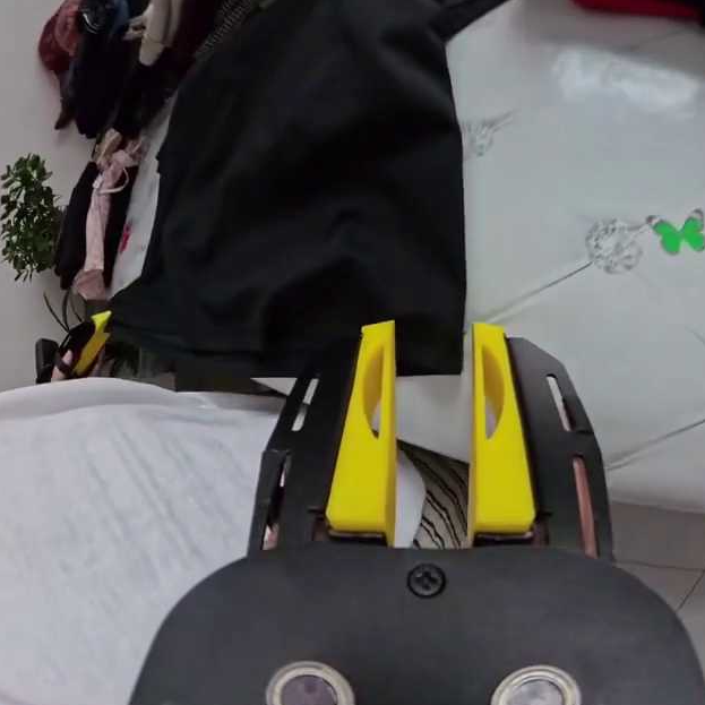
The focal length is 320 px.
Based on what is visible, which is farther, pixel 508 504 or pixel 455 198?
pixel 455 198

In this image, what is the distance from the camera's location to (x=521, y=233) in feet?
0.514

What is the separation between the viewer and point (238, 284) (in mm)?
295

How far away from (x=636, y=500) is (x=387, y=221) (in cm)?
24.5

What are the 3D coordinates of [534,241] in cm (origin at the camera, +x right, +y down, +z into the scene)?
(10.1, -6.3, 15.2)

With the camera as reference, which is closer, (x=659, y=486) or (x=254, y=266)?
(x=659, y=486)

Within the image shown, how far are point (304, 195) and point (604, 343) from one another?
0.248 metres

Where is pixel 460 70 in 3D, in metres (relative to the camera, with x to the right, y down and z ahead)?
(0.071, -0.210, 0.170)

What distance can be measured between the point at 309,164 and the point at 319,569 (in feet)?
0.900

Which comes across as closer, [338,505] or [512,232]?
[338,505]

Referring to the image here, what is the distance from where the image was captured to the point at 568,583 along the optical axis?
38mm

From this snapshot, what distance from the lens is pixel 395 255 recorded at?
207mm

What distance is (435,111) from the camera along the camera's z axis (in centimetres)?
17.6

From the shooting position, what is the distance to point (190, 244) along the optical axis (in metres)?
0.348

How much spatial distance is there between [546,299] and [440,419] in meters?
0.098

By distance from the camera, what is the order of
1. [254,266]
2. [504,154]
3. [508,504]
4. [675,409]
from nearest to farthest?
[508,504]
[675,409]
[504,154]
[254,266]

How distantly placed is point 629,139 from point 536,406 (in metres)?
0.179

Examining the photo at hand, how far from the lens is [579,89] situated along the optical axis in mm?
123

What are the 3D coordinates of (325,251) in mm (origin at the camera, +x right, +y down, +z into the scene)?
(-22, -76, 237)

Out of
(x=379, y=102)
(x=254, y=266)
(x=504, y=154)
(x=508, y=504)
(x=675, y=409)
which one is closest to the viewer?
(x=508, y=504)

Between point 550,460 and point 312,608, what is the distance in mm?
59

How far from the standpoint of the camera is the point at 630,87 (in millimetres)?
102

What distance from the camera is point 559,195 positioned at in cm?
14.1
